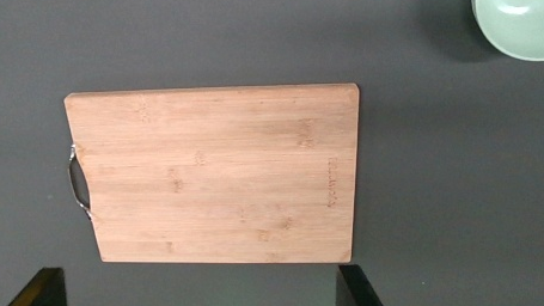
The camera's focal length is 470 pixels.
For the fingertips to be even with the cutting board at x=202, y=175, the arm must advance 38.7 centimetres.
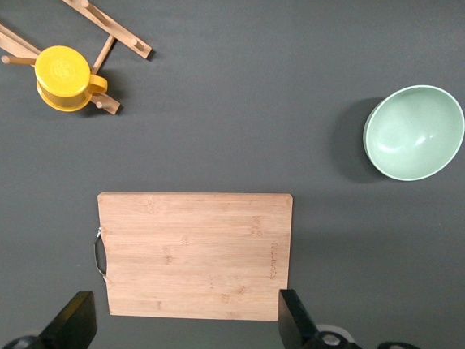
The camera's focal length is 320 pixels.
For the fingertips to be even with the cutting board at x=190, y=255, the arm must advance 38.4 centimetres.
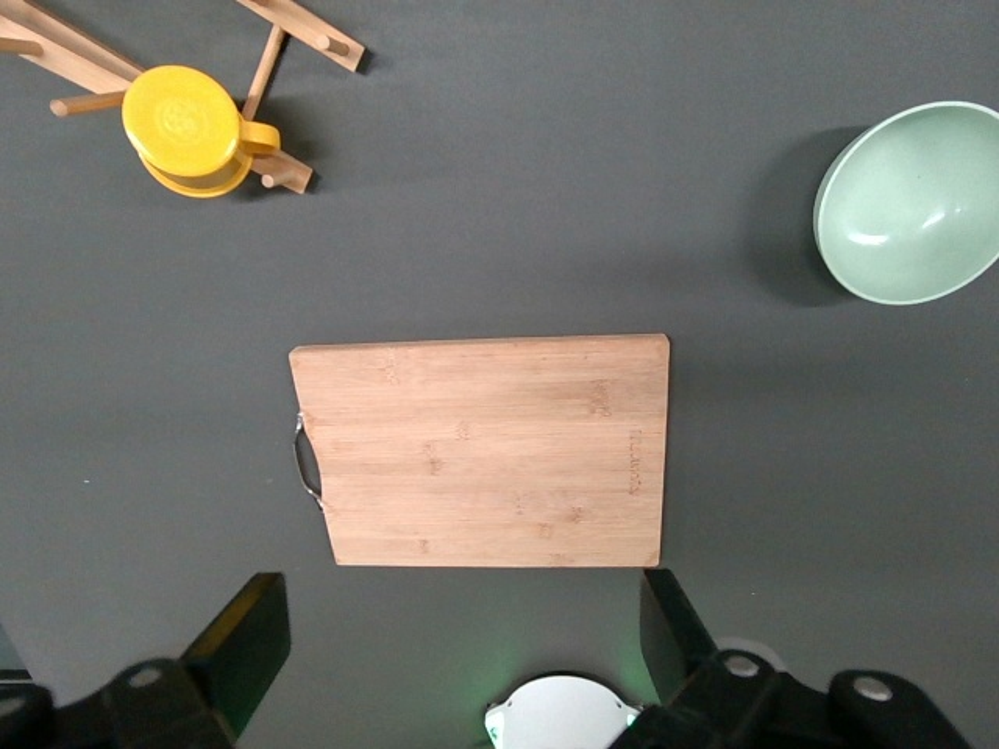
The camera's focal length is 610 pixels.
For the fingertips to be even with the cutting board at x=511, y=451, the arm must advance 38.9 centimetres.
